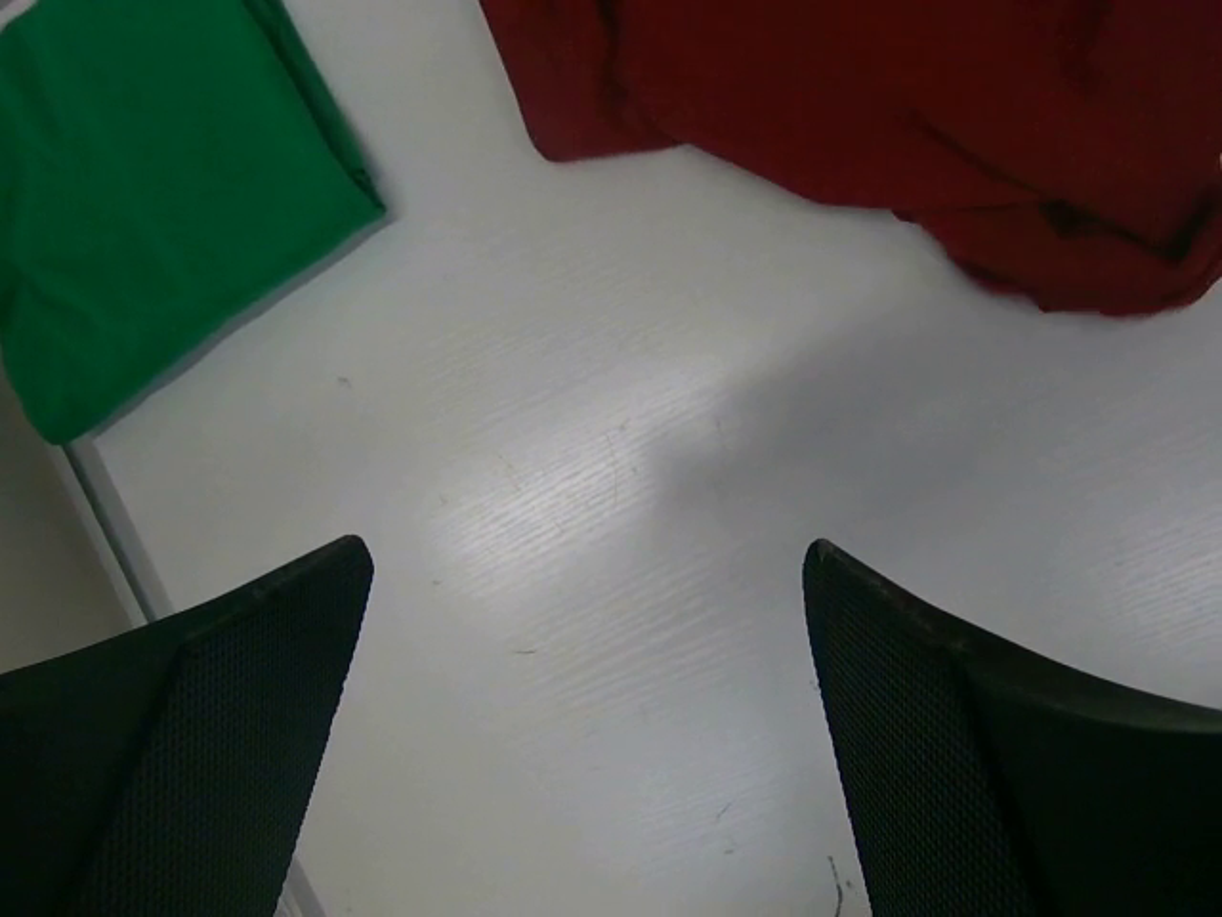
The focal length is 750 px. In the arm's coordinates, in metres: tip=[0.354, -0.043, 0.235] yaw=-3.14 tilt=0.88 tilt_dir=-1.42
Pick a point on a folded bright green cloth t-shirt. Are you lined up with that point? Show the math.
Folded bright green cloth t-shirt: pixel (153, 191)
Where the gripper would land, going straight down: (680, 495)
Gap right in the image ~ -0.263 m
Gap up in the image ~ 0.149 m
Image right, in the arm's axes = (cos(yaw), sin(yaw)) = (cos(-3.14), sin(-3.14)) = (-1.000, -0.002)
Image up, in the arm's axes = (-sin(yaw), cos(yaw)) = (0.002, -1.000)
Move = gap right * image right + gap up * image up = -0.263 * (-1.000, -0.002) + 0.149 * (0.002, -1.000) = (0.263, -0.148) m
Goal = tip + move = (0.354, -0.043) + (0.263, -0.148) = (0.617, -0.191) m
Length of the move = sqrt(0.263**2 + (-0.148)**2) = 0.302 m
Lined up (within 0.02 m)? 0.302 >= 0.02, so no
